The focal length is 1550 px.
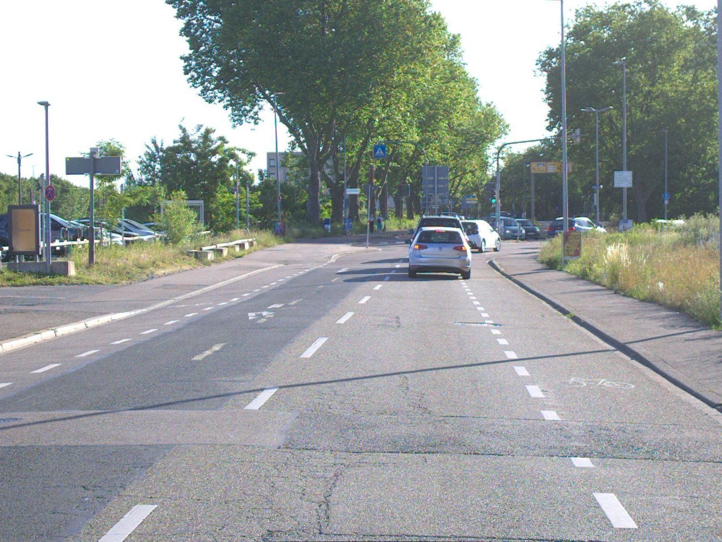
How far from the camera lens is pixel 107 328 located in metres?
22.0

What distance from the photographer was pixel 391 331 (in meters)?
20.0

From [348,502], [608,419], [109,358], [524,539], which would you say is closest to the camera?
[524,539]

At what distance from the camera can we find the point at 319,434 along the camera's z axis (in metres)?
10.8

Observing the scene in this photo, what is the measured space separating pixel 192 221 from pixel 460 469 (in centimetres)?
5611

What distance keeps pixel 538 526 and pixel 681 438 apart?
3.49 meters

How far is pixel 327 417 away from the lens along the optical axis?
11801 mm

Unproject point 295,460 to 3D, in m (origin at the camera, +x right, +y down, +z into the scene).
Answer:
(-0.42, 1.19, 9.79)

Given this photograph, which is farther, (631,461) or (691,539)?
(631,461)

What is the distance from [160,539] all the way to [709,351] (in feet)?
36.8

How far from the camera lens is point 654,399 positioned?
13389 millimetres

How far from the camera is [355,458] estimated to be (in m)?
9.84

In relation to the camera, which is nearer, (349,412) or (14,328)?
(349,412)

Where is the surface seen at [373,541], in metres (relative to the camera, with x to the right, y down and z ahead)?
(0.06, 1.29, 7.43)

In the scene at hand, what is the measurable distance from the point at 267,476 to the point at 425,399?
159 inches

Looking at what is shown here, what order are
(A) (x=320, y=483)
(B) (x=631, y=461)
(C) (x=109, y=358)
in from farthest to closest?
(C) (x=109, y=358) → (B) (x=631, y=461) → (A) (x=320, y=483)

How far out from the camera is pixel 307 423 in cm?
1139

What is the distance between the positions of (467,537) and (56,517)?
209 centimetres

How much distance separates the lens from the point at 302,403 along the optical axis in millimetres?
12639

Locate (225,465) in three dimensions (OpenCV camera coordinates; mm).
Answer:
(-825, 1176, 9412)

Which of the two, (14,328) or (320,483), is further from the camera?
(14,328)

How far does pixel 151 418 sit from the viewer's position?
1158 cm

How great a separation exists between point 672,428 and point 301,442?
2977 mm
